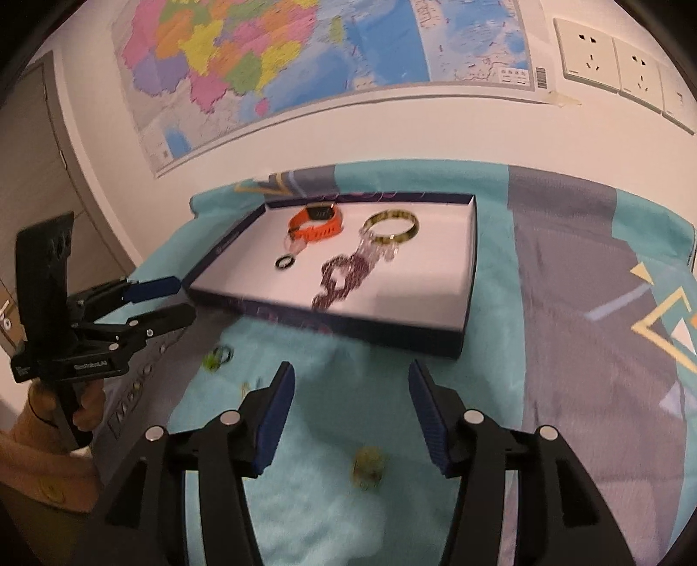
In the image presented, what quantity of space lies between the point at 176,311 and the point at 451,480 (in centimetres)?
20.6

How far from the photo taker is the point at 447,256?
0.237m

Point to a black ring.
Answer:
(285, 262)

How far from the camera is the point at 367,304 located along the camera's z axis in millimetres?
219

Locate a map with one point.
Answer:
(304,52)

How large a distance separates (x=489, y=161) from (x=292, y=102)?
30.9 centimetres

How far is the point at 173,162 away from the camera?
1.720ft

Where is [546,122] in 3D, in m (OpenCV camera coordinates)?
(0.245, -0.224, 0.208)

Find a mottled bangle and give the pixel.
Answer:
(392, 226)

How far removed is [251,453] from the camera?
6.4cm

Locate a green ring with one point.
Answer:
(218,357)

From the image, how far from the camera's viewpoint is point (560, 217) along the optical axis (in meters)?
0.261

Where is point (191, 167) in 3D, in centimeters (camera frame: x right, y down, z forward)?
(-39.6, -33.3, 51.7)

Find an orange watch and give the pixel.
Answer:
(315, 224)

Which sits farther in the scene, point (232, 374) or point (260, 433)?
point (232, 374)

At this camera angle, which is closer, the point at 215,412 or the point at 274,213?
the point at 215,412

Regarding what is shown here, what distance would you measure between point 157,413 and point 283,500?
153 mm

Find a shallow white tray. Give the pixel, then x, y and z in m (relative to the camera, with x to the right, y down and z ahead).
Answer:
(461, 270), at (0.099, -0.028, 0.221)

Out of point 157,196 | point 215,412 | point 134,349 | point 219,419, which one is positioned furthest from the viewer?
point 157,196

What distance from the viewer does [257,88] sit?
1.058ft

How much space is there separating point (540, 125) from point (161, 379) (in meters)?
0.524

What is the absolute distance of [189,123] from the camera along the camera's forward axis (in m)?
0.417

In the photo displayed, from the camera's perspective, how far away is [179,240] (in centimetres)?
47.1
